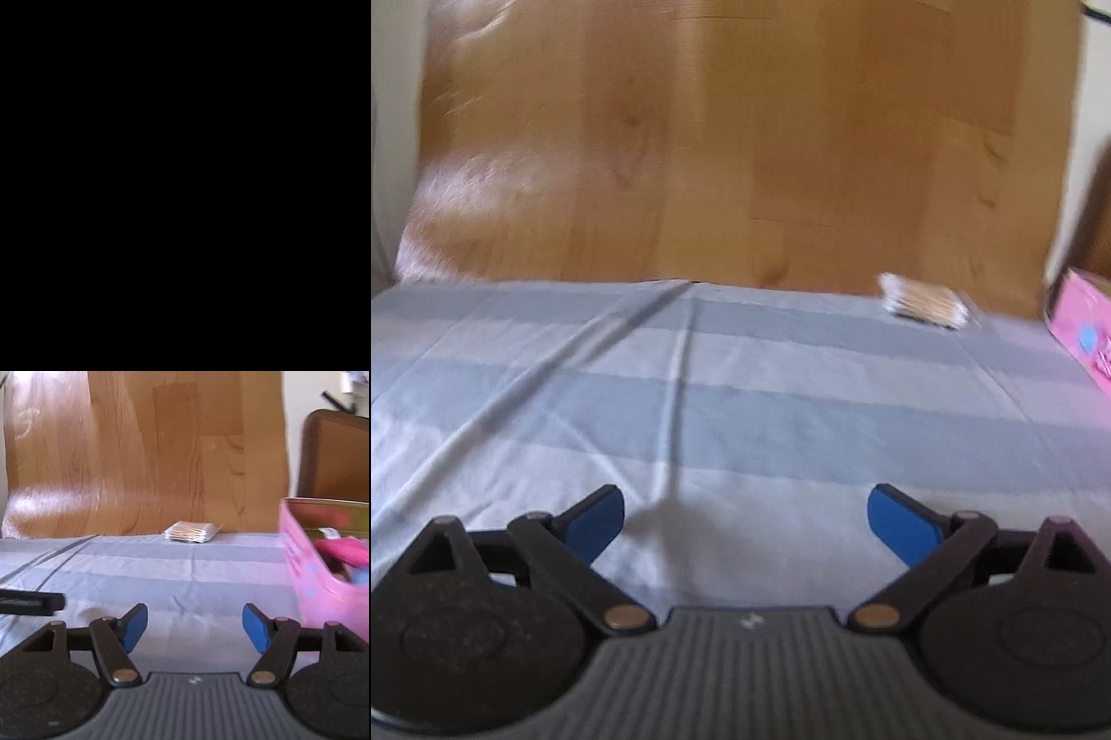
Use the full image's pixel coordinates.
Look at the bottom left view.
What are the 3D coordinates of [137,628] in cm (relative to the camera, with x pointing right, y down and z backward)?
(-2.4, 3.6, -10.9)

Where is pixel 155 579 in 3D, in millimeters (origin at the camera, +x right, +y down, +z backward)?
(-36, 30, -288)

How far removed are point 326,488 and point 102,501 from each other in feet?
1.621

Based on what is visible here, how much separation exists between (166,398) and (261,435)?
0.206 m

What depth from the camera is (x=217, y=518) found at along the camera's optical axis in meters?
0.486

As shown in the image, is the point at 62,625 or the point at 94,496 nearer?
the point at 62,625

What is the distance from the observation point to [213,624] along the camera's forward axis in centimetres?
20.5

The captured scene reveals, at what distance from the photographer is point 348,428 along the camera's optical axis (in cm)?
33.2

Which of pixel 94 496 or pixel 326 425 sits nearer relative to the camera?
pixel 326 425

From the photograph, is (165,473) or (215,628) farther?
(165,473)

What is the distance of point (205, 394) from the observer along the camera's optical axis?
0.382 meters

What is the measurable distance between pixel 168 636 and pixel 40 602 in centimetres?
11.5

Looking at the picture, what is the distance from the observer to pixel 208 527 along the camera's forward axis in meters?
0.413

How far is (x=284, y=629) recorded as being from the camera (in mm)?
82

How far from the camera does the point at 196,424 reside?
0.415m

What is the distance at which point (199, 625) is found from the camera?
0.206 m

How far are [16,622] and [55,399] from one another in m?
0.521

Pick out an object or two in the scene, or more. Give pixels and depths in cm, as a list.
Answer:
- wood-pattern sheet (142, 446): 45.0 cm
- pink tin box (341, 599): 13.2 cm
